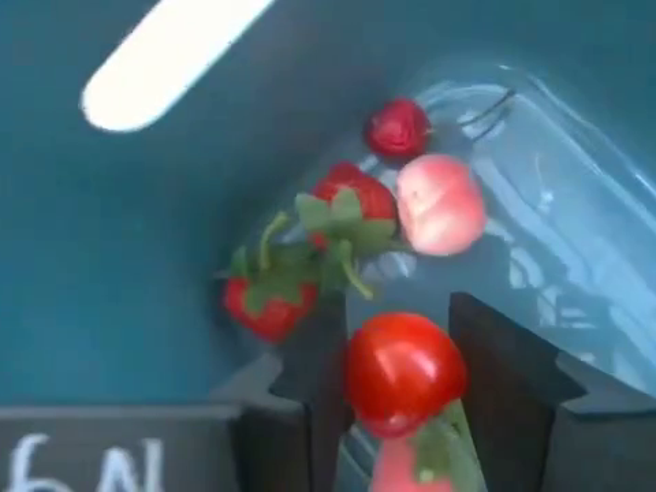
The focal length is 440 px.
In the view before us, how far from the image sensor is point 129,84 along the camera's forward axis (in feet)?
0.32

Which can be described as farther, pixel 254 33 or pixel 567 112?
pixel 567 112

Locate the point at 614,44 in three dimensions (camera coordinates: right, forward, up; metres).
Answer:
(0.083, 0.121, 0.058)

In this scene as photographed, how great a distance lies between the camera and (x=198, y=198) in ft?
0.45

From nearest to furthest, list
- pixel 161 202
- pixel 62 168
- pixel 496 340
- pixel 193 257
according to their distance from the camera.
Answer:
pixel 496 340, pixel 62 168, pixel 161 202, pixel 193 257

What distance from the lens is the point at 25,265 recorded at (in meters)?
0.10

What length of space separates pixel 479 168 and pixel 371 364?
97mm

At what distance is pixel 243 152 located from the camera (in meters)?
0.14

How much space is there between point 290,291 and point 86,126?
0.07 metres

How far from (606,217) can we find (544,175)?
0.083 ft

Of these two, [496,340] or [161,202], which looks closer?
[496,340]

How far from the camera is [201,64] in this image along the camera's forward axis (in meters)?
0.10

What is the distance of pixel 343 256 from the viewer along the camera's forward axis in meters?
0.15

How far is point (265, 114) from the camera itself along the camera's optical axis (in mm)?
128

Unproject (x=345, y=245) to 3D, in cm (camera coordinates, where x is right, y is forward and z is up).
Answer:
(0.6, 14.9, 0.0)

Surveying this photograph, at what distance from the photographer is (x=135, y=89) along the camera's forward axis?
0.324ft

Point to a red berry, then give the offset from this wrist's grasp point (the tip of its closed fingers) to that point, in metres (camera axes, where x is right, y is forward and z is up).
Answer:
(401, 369), offset (-0.004, -0.020, -0.007)

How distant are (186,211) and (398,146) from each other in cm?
7.2
